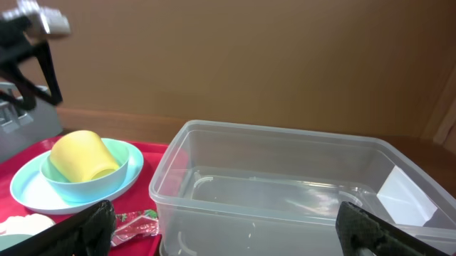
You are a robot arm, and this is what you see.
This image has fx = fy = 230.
To land on the red tray at (133, 201), should the small yellow cup at (81, 158) move up or down on screen? Format: JSON
Answer:
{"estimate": "down"}
Is the light blue plate at (33, 193) within the 60cm mark from the gripper's fingertips when measured in a straight line? Format: JSON
Answer:
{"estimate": true}
gripper close to the small yellow cup at (81, 158): should it move right or left to line up? Format: JSON
Answer:
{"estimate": "left"}
Does a move to the right take the gripper toward the red tray at (133, 201)? Format: JSON
Answer:
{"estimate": false}
